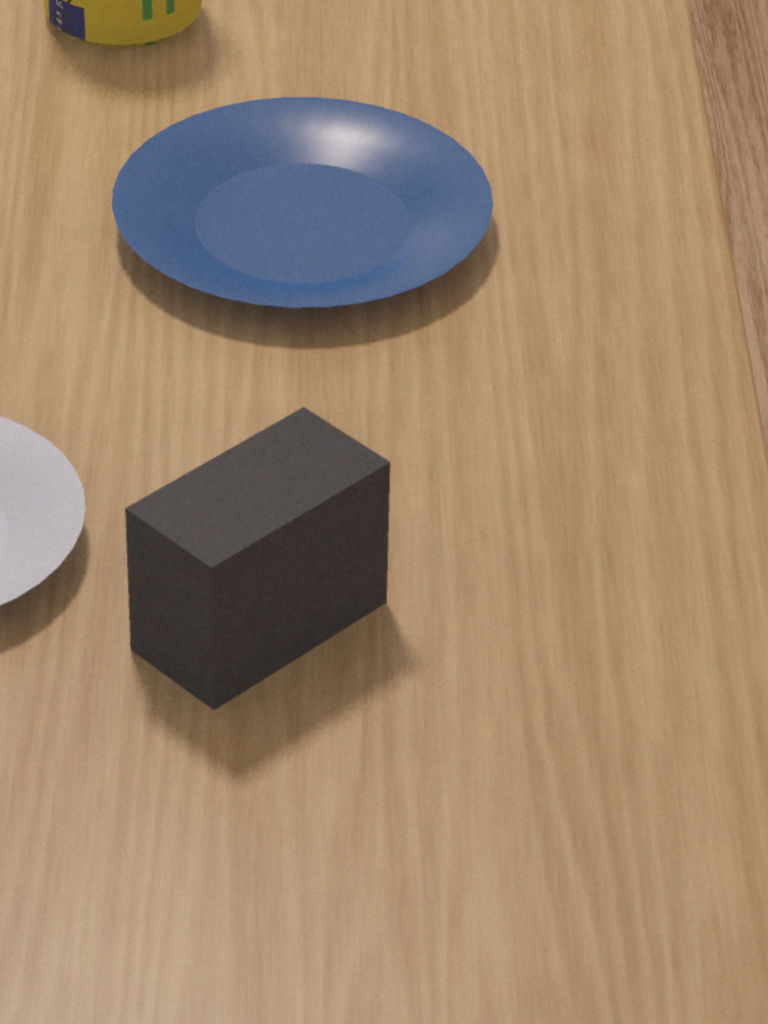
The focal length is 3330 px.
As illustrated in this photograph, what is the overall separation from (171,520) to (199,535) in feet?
0.049

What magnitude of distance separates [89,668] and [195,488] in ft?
0.300

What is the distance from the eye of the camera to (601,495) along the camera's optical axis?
1.474m

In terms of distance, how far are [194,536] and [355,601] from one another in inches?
3.88

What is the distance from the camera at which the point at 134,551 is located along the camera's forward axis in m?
1.349

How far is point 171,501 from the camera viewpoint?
134.3 cm

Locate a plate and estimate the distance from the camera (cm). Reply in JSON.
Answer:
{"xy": [302, 202], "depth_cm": 164.5}

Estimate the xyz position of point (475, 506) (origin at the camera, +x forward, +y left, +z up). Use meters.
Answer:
(1.466, -0.040, 0.002)

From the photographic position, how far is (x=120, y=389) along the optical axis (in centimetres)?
152.9

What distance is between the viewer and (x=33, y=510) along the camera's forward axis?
4.732 ft

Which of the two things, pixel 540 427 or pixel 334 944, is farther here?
pixel 540 427

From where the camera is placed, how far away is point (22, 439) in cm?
147.1

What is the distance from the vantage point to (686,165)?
1.686 metres

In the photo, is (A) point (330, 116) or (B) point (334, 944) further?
(A) point (330, 116)

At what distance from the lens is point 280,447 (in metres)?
1.373

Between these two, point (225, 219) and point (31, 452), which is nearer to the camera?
point (31, 452)

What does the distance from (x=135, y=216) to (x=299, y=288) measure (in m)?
0.095

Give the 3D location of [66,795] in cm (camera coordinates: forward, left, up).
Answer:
(131.8, 12.6, -11.2)
